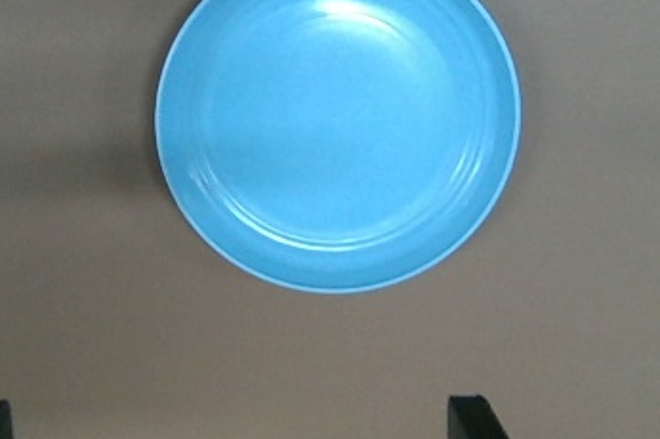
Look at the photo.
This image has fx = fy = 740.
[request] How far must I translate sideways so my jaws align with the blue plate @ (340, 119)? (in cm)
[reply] 4.7 cm right.
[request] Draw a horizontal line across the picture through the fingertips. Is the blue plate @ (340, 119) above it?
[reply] Yes.
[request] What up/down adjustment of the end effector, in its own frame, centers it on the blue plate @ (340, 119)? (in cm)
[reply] 4.1 cm up.
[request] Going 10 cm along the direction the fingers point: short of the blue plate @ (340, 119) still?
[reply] Yes.
